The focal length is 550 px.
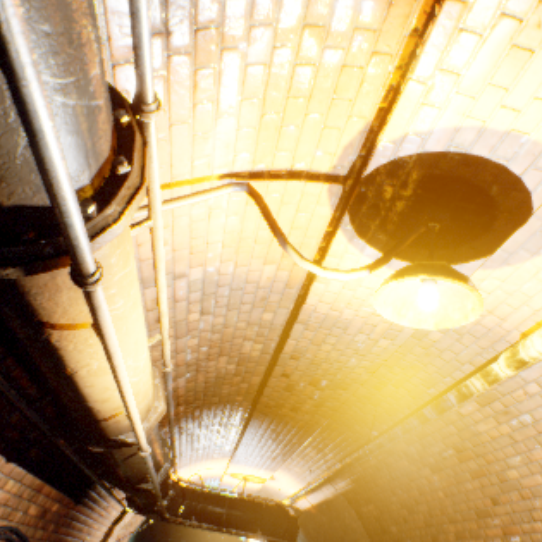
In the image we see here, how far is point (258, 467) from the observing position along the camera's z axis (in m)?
8.93

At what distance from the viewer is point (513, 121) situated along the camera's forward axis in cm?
216

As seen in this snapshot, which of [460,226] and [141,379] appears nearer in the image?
[141,379]

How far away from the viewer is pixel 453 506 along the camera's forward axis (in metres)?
5.31

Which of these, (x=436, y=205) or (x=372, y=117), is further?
(x=436, y=205)

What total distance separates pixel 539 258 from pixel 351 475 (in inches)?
209

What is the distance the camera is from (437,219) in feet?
8.62

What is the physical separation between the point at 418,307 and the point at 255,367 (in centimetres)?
273

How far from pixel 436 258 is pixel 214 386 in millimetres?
3138

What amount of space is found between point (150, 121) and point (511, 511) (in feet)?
14.8

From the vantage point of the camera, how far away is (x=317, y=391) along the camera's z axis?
515 centimetres

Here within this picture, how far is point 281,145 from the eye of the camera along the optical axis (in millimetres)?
2527

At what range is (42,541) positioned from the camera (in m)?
5.21

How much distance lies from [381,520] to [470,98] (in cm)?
662

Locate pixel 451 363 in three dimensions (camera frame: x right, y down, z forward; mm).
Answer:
(1381, 723, 4068)

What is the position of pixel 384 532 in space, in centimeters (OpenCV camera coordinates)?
(161, 372, 725)

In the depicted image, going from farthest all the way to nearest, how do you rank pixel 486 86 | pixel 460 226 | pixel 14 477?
pixel 14 477 > pixel 460 226 > pixel 486 86

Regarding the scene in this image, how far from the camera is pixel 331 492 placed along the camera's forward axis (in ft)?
27.9

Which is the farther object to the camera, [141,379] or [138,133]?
[141,379]

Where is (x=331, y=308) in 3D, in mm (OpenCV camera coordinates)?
(411, 276, 3692)

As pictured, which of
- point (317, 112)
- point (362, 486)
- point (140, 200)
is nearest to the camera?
point (140, 200)

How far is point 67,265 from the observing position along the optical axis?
1.26m

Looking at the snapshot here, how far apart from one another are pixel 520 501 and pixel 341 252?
9.48 ft
